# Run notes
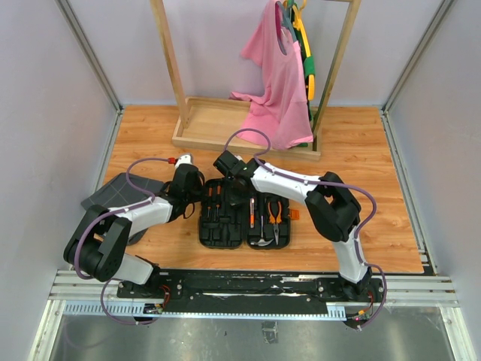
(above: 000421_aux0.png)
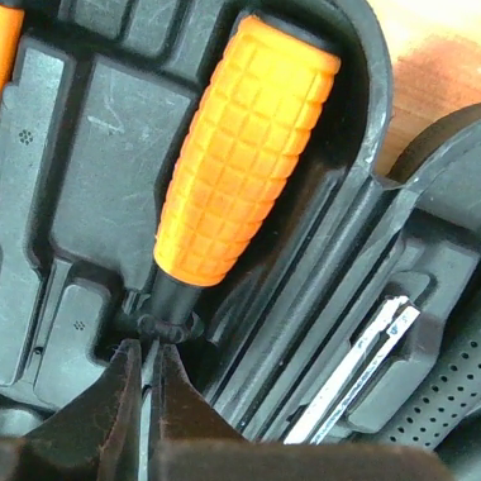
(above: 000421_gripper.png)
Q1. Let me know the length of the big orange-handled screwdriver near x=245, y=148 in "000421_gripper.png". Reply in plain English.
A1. A ruler laid along the big orange-handled screwdriver near x=245, y=148 in "000421_gripper.png" would read about 78 mm.

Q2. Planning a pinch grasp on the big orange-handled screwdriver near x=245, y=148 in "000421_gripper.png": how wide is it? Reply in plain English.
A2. Measured across, the big orange-handled screwdriver near x=245, y=148 in "000421_gripper.png" comes to 24 mm.

